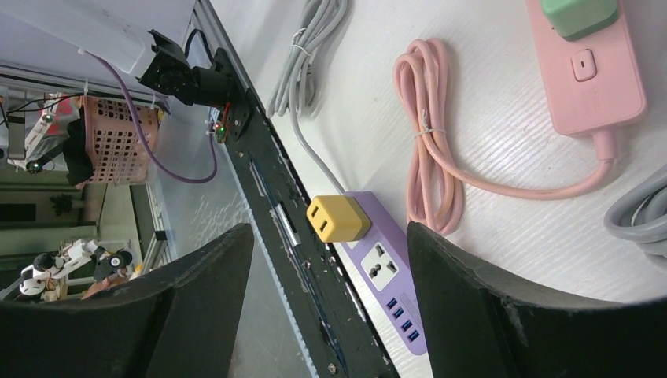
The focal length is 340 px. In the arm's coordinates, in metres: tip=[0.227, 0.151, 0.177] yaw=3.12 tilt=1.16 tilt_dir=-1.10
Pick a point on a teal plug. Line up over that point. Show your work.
Teal plug: pixel (580, 17)
Where the gripper would land: (489, 220)
Error right in the image ~ 0.075 m
Error up in the image ~ 0.109 m
Image right, in the arm's axes = (cos(yaw), sin(yaw)) = (cos(3.12), sin(3.12)) = (-1.000, 0.022)
Image up, in the arm's axes = (-sin(yaw), cos(yaw)) = (-0.022, -1.000)
Move = error right * image right + error up * image up = 0.075 * (-1.000, 0.022) + 0.109 * (-0.022, -1.000) = (-0.077, -0.107) m
Goal = tip + move = (0.227, 0.151) + (-0.077, -0.107) = (0.150, 0.044) m
Distance to move = sqrt((-0.077)**2 + (-0.107)**2) = 0.132 m
Lined up to begin with (within 0.02 m)? 0.132 >= 0.02, so no
